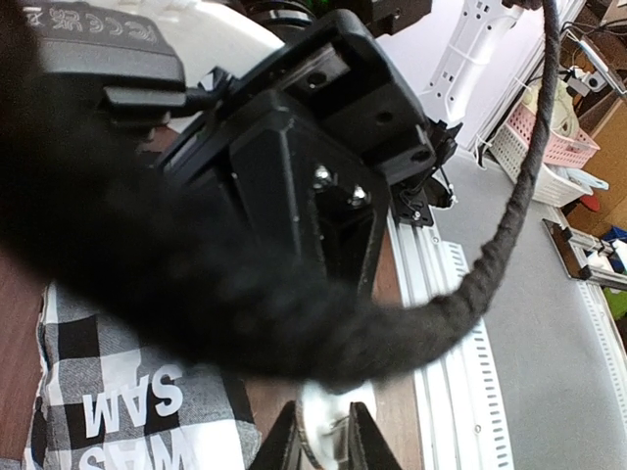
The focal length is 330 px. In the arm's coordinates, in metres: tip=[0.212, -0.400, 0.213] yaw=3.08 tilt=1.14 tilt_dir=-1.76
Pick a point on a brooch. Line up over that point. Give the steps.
Brooch: pixel (328, 431)
Spot straight below the gripper: (325, 415)
Error right in the image ≈ -0.002 m
Error up in the image ≈ -0.006 m
Image right, in the arm's axes = (cos(yaw), sin(yaw)) = (cos(3.08), sin(3.08)) = (-0.998, 0.062)
Image up, in the arm's axes = (-sin(yaw), cos(yaw)) = (-0.062, -0.998)
Move = error right · image right + error up · image up = -0.002 · (-0.998, 0.062) + (-0.006) · (-0.062, -0.998) = (0.002, 0.006) m
Goal = tip + move = (0.212, -0.400) + (0.002, 0.006) = (0.214, -0.394) m
Distance to move = √(0.002² + 0.006²) = 0.006 m
Lined up before the move (within 0.02 m)? 0.006 < 0.02, so yes
